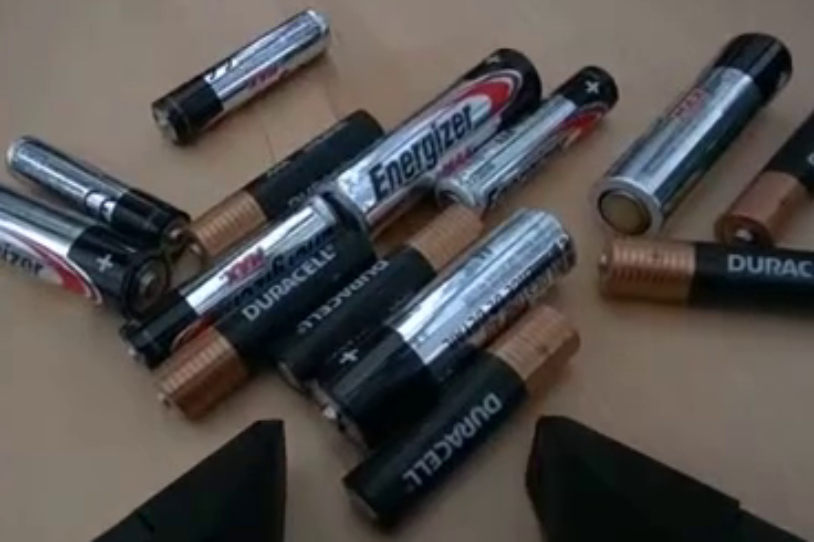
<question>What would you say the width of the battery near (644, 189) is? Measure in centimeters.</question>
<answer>1.2</answer>
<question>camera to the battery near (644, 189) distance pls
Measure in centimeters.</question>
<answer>11.8</answer>
